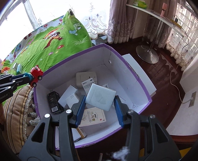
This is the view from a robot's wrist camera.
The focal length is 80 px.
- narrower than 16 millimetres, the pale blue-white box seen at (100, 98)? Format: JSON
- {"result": false}
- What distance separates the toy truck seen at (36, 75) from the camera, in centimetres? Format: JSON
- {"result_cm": 14.3}
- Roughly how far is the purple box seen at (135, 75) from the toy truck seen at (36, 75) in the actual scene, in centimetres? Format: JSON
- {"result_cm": 26.2}
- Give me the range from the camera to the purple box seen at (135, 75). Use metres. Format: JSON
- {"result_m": 0.190}
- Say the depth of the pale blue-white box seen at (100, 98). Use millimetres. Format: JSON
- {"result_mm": 111}
